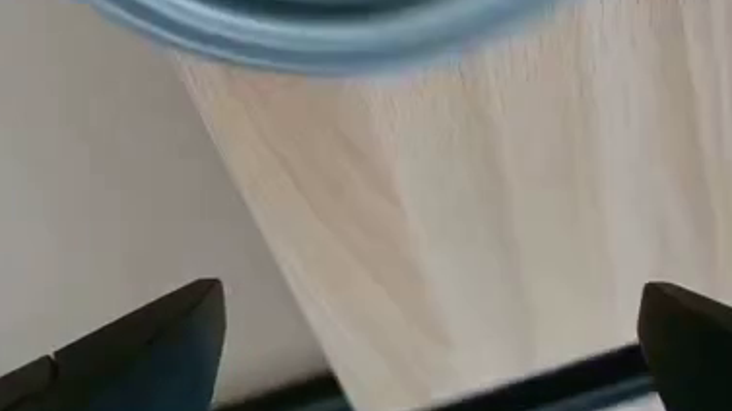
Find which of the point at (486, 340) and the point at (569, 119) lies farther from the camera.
the point at (486, 340)
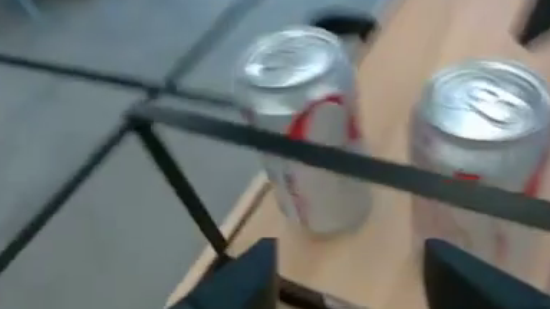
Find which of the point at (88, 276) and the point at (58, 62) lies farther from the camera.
the point at (58, 62)
